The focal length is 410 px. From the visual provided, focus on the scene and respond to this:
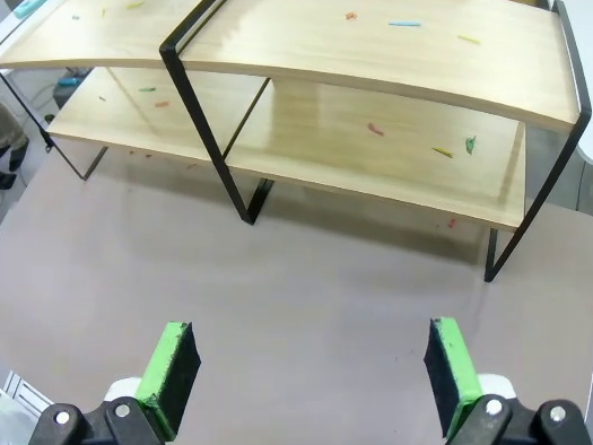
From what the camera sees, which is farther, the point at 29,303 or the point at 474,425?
the point at 29,303

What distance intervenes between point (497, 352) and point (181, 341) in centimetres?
53.8

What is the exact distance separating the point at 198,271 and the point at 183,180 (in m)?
0.199

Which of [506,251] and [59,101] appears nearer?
[506,251]

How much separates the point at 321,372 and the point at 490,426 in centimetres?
50.6

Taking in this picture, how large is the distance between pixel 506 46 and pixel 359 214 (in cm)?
37.6

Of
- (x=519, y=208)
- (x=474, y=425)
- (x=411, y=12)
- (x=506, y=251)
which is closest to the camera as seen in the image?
(x=474, y=425)

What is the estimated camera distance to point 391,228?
645 millimetres

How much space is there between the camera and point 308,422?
51.9 centimetres

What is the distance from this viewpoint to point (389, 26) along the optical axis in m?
0.376

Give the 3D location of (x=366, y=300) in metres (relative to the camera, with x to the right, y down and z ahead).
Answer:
(0.104, 0.117, 0.593)

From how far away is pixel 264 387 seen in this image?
55.2 centimetres

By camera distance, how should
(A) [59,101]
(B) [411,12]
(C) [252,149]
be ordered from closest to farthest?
(B) [411,12], (C) [252,149], (A) [59,101]

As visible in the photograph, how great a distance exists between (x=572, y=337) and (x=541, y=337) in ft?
0.180

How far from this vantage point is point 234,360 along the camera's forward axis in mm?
579

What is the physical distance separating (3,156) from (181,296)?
202.0 centimetres

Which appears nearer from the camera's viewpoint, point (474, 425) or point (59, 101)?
point (474, 425)

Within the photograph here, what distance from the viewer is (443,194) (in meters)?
0.477

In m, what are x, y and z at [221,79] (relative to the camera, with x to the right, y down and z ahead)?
(-0.126, -0.240, 0.651)

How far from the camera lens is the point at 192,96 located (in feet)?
1.449

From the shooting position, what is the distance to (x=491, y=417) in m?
0.077

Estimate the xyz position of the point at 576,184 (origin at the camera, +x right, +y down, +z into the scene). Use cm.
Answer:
(113.0, -15.1, 137.6)

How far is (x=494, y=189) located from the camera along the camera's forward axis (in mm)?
470
